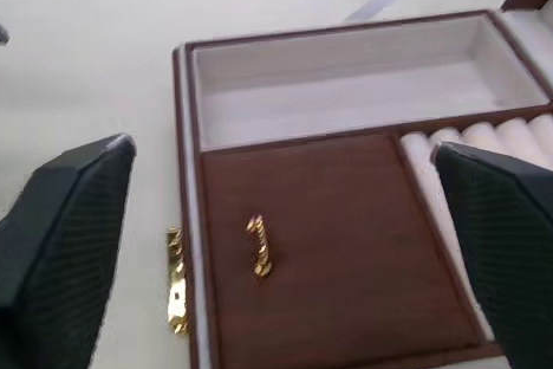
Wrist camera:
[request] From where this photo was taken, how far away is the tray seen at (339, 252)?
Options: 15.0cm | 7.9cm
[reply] 15.0cm
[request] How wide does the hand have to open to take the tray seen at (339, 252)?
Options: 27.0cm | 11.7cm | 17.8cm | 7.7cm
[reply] 7.7cm
